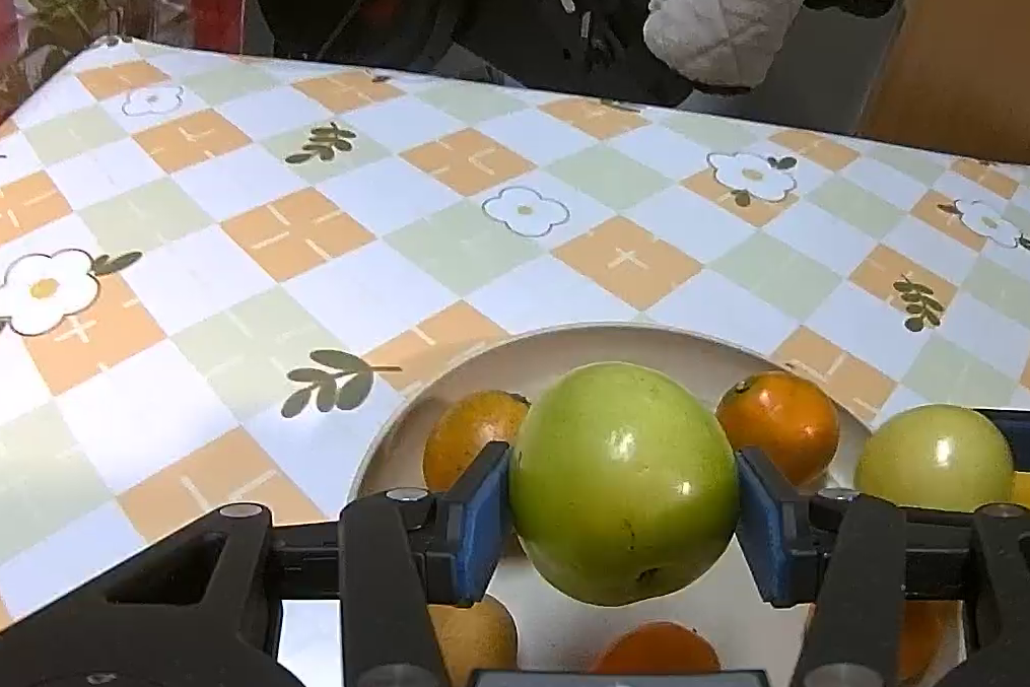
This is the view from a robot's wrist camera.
Distance to the camera of the beige plate at 560,631, compared with the green apple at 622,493: farther.
Sliding the beige plate at 560,631 over to the green apple would move it in the image in this vertical direction: up.
